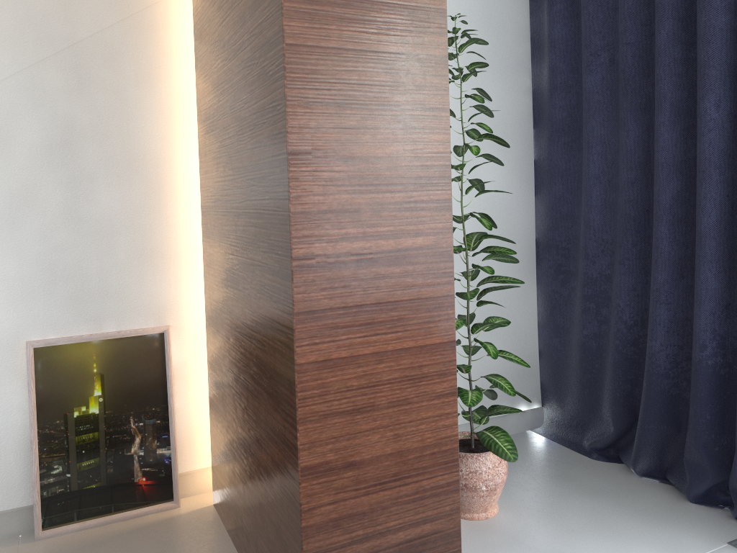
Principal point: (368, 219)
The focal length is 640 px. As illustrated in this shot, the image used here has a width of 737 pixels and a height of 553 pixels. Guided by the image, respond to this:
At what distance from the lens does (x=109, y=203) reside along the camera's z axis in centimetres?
240

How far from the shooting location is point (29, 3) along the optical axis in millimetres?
2274

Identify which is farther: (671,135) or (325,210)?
(671,135)

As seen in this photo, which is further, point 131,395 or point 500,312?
point 500,312

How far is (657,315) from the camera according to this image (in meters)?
2.47

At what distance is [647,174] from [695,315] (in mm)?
591

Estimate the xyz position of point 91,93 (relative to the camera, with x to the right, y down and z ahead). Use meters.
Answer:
(-1.03, -0.47, 2.37)

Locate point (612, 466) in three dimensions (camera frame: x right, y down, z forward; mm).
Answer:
(1036, 1048, 2704)

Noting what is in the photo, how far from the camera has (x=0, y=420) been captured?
2260 mm

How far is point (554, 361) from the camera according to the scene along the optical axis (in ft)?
10.1

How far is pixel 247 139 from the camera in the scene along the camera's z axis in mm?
1799

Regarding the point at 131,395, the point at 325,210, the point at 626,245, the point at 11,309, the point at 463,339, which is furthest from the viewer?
the point at 463,339

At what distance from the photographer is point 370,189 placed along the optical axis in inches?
62.5

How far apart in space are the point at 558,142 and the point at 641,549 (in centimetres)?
168

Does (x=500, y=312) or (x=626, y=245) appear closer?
(x=626, y=245)

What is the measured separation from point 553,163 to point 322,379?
1.86 metres

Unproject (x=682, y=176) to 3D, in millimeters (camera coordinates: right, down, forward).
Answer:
(1197, -164, 2422)

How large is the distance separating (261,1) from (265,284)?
73cm

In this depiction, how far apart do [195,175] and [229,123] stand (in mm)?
633

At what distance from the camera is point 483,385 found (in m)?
3.03

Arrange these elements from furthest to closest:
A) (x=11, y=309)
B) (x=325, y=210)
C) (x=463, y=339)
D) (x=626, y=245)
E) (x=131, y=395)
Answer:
1. (x=463, y=339)
2. (x=626, y=245)
3. (x=131, y=395)
4. (x=11, y=309)
5. (x=325, y=210)

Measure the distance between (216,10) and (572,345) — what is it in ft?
6.97

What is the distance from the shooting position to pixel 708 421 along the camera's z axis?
232 cm
